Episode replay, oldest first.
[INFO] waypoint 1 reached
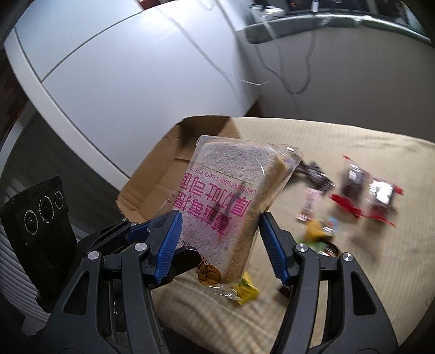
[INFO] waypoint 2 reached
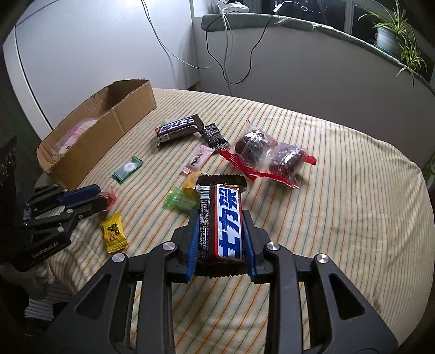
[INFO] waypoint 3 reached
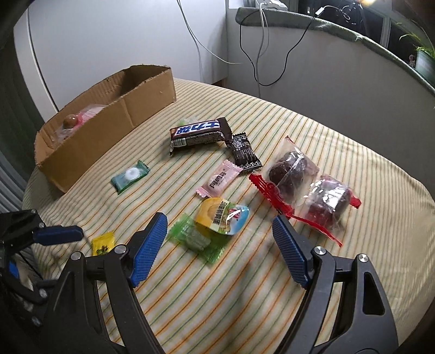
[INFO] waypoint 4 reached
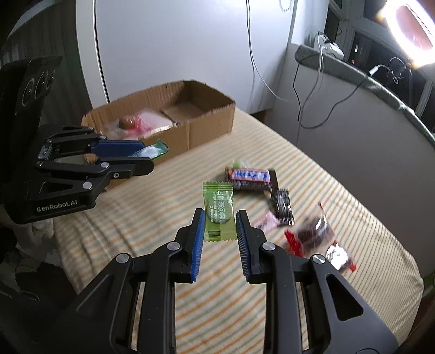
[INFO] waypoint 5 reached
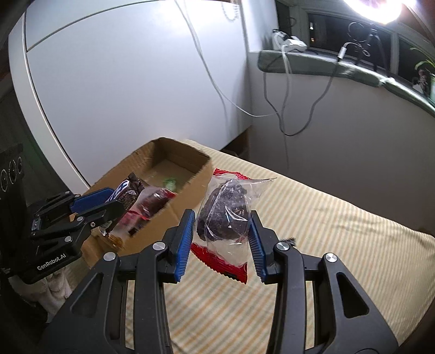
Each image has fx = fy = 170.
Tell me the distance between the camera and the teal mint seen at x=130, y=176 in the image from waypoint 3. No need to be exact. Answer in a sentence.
The teal mint seen at x=130, y=176 in the image from waypoint 3 sits about 17 cm away.

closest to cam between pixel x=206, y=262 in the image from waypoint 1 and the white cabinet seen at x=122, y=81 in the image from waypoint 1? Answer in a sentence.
Pixel x=206, y=262 in the image from waypoint 1 is nearer.

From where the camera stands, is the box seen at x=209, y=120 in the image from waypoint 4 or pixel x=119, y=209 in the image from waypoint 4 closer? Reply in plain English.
Pixel x=119, y=209 in the image from waypoint 4, by the look of it.

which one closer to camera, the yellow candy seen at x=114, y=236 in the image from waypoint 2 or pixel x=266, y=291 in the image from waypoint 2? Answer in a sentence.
Pixel x=266, y=291 in the image from waypoint 2 is closer to the camera.

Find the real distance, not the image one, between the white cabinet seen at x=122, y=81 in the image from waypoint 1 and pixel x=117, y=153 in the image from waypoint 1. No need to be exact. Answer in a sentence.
I'd say 17 cm.

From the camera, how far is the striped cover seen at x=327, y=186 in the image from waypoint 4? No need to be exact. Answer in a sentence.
I'd estimate 24 cm.

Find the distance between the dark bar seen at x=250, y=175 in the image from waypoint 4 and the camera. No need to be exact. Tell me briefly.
Depth: 22 cm.

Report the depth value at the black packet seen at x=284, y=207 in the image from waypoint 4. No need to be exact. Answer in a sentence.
Its depth is about 20 cm.

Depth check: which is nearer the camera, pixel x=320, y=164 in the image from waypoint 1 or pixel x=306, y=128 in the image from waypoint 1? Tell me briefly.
Closer: pixel x=320, y=164 in the image from waypoint 1

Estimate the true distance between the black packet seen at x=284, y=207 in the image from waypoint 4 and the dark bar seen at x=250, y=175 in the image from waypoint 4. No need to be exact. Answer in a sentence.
I get 6 cm.

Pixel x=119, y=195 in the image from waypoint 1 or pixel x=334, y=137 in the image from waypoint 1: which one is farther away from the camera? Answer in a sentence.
Pixel x=119, y=195 in the image from waypoint 1 is the farther one.

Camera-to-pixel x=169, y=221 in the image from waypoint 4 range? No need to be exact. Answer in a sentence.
It's 19 cm away.

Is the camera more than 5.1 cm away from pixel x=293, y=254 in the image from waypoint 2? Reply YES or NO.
YES

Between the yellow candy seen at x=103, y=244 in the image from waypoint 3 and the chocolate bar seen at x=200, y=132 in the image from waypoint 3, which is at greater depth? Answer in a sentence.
The chocolate bar lies farther out.

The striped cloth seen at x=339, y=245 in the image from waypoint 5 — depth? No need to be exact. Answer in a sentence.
It's roughly 18 cm from the lens.

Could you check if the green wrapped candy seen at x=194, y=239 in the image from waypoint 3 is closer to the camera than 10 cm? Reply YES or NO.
NO

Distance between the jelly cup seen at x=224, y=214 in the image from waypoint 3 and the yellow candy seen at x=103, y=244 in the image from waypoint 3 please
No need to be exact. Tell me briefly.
About 12 cm apart.

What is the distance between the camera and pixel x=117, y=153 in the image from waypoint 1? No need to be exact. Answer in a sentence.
The depth is 33 cm.

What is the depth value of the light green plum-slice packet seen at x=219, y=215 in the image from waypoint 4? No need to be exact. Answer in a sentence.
The depth is 12 cm.

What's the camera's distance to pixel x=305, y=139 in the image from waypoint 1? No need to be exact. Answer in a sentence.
I'd say 26 cm.

